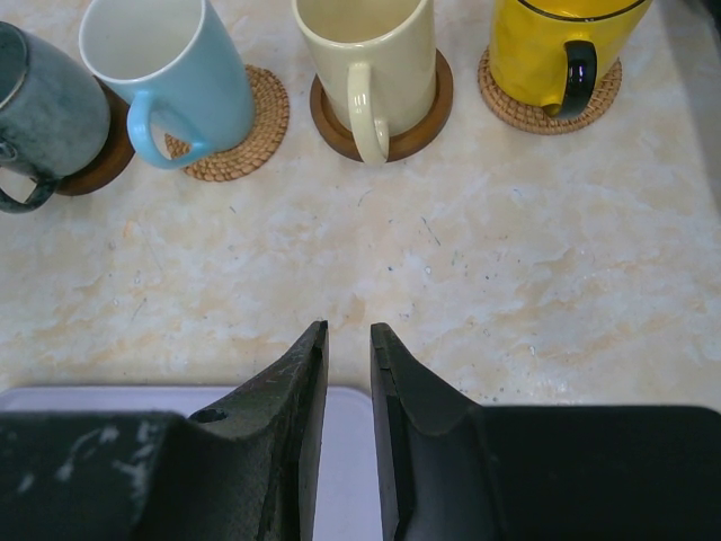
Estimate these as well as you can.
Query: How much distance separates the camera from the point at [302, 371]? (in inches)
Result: 4.0 inches.
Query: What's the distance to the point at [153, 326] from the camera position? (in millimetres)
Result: 328 millimetres.
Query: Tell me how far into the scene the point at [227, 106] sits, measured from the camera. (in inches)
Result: 11.9 inches.
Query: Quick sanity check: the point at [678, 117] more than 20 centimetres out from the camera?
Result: Yes.
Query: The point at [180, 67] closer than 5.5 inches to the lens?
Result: No.
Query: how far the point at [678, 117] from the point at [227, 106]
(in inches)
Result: 12.2 inches.
